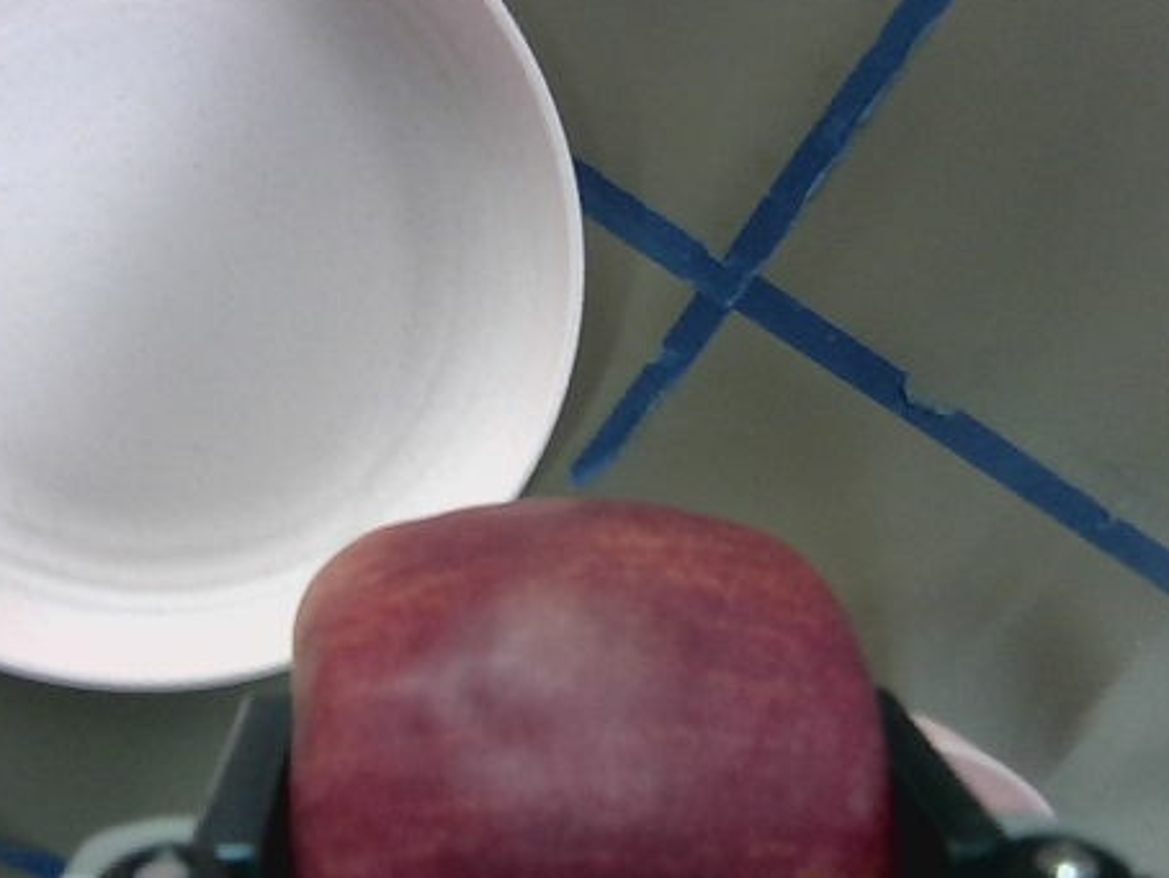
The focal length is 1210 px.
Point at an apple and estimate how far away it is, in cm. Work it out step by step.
Position in the image: (590, 789)
Endpoints: (292, 786), (887, 786)
Apparent span = 887 − 292 = 595 px
Real span ≈ 6.5 cm
Depth = focal length × real span ÷ apparent span = 1210 × 6.5 ÷ 595 = 13.2 cm
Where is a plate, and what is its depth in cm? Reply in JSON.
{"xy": [114, 212], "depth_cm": 27.6}
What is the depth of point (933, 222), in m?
0.29
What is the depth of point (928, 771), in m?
0.13
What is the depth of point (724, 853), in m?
0.12
